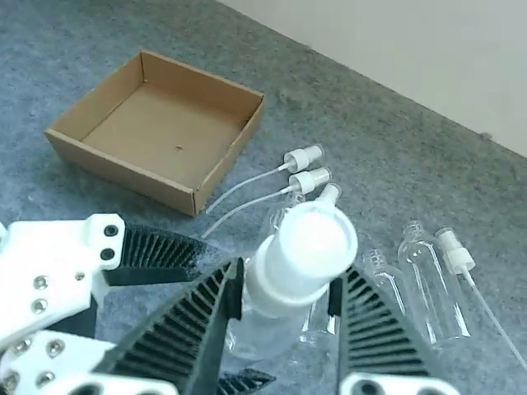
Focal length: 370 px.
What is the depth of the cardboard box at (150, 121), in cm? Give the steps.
True size ≈ 15.8 cm
Endpoints: (87, 94), (235, 158)
Size in pixels = √((235 − 87)² + (158 − 94)²) = 161 px
Distance from the camera = focal length × true size / size in pixels = 370 × 15.8 / 161 = 36.3 cm
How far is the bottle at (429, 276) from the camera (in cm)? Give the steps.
True size ≈ 11.6 cm
Endpoints: (415, 220), (447, 344)
Size in pixels = √((447 − 415)² + (344 − 220)²) = 128 px
Distance from the camera = focal length × true size / size in pixels = 370 × 11.6 / 128 = 33.5 cm
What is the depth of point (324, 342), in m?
0.294
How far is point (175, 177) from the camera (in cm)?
36.0
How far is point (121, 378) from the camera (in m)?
0.073
